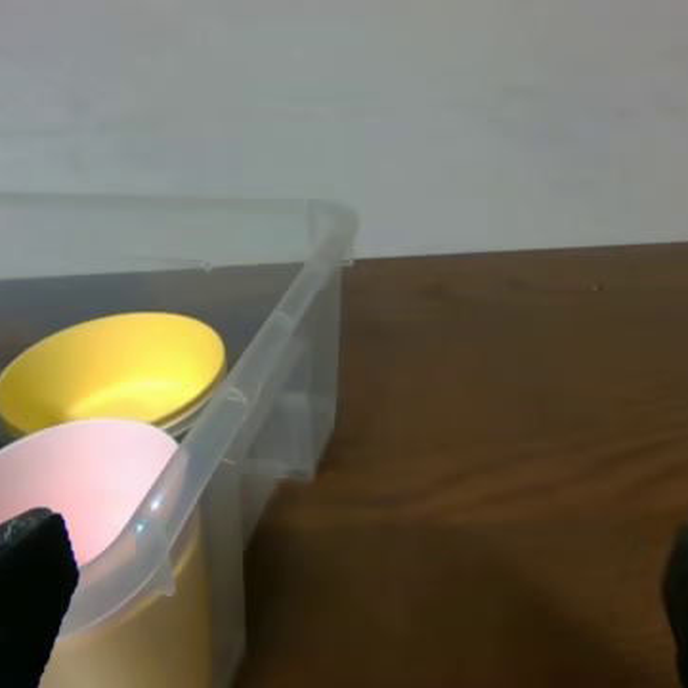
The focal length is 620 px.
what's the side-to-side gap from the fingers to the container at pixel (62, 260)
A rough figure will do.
20 centimeters to the left.

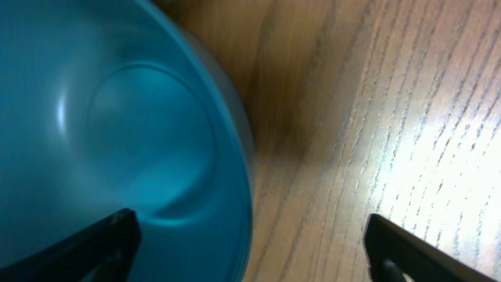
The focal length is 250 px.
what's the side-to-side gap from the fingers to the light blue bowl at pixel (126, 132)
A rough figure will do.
7 centimeters to the left.

